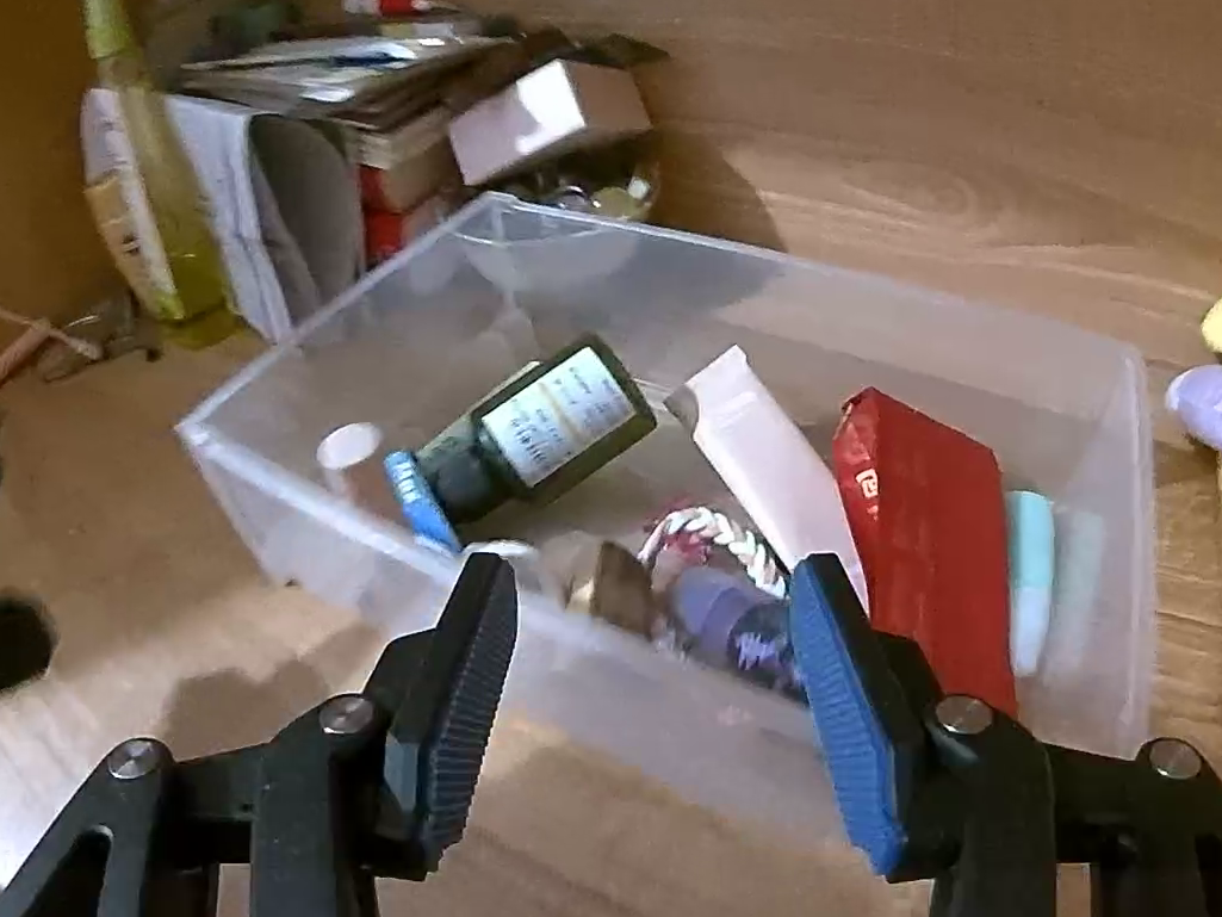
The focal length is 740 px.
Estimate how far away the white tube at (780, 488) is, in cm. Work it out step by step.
Real size ~ 2.9 cm
Edges: (747, 513), (820, 459)
Size in pixels = sqrt((820 - 747)**2 + (513 - 459)**2) = 91 px
Distance from the camera = focal length * real size / size in pixels = 740 * 2.9 / 91 = 23.6 cm
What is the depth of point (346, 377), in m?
0.24
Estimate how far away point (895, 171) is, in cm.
32.5
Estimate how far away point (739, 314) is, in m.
0.27
